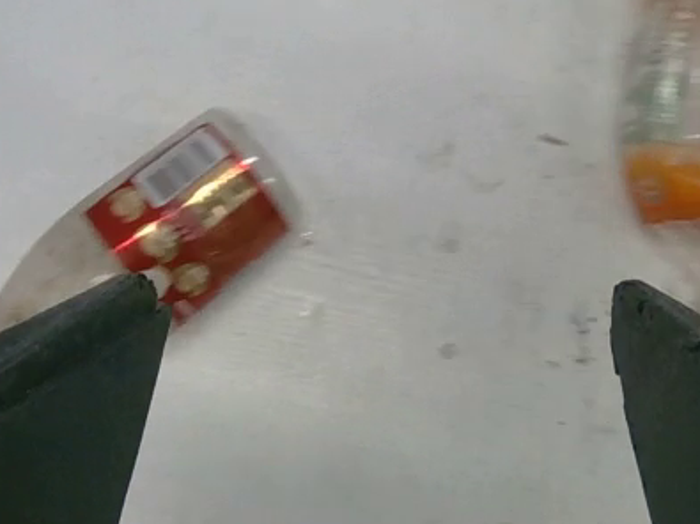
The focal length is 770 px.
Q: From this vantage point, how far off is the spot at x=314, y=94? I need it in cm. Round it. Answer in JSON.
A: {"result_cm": 34}
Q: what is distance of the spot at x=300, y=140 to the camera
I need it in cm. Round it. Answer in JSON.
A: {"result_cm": 34}
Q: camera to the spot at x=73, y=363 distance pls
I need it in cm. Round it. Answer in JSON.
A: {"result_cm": 11}
